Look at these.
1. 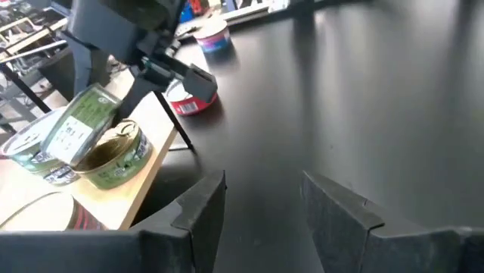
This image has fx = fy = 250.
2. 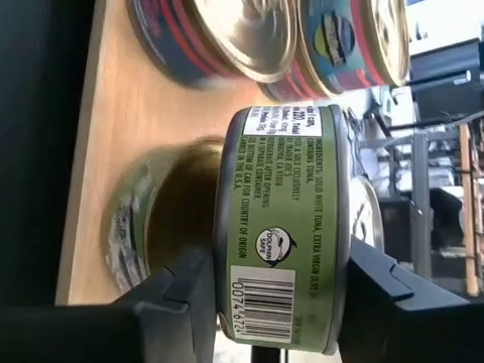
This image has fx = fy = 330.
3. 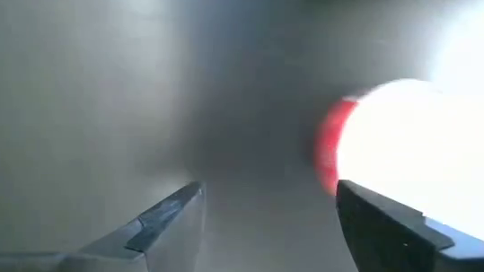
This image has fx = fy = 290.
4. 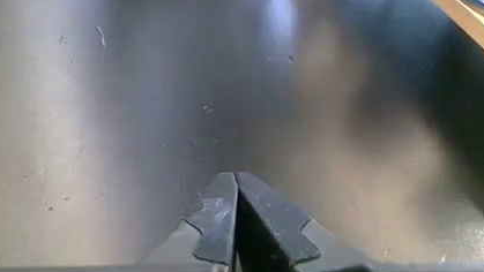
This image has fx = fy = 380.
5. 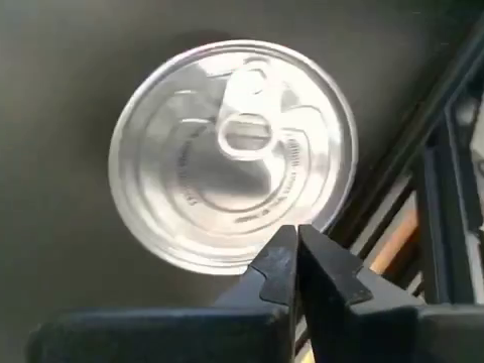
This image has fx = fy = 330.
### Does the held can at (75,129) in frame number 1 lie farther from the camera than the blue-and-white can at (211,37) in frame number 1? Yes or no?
no

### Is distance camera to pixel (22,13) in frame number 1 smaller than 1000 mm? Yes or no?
no

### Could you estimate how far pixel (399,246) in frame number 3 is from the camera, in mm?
Maybe 68 mm.

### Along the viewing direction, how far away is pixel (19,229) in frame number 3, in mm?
Roughly 167 mm.

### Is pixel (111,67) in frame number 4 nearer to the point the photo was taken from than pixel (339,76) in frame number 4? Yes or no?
yes

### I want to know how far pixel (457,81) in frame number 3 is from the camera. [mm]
Approximately 200 mm.

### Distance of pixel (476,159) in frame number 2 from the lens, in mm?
2584 mm from the camera.

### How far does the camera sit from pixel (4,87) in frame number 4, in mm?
Roughly 182 mm.

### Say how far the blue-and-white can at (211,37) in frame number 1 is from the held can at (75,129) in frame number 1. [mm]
Roughly 423 mm.

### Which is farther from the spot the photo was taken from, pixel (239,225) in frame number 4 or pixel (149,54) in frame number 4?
It would be pixel (149,54) in frame number 4.

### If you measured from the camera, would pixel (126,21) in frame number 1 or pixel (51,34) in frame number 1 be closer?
Pixel (126,21) in frame number 1 is closer.

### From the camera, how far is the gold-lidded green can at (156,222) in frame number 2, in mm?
Roughly 120 mm from the viewpoint.

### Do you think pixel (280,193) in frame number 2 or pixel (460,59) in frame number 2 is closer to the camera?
Pixel (280,193) in frame number 2 is nearer the lens.

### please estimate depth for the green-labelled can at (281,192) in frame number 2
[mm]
The depth is 78 mm.

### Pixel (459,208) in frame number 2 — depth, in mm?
2578 mm or so.

